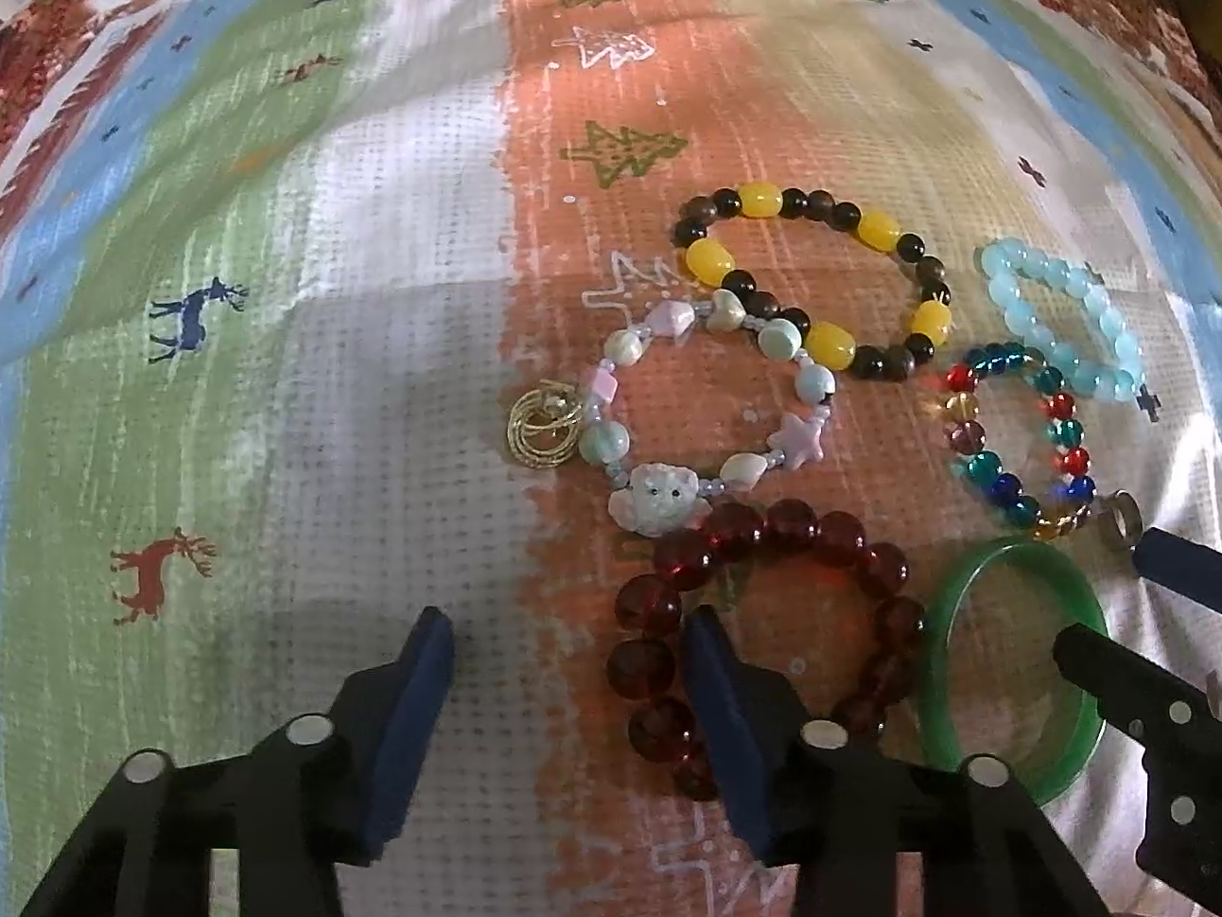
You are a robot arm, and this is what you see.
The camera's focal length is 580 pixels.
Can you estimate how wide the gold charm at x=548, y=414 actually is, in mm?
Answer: 17 mm
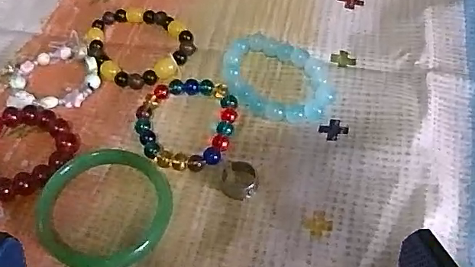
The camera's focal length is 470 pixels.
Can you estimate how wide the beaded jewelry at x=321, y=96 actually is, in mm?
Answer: 73 mm
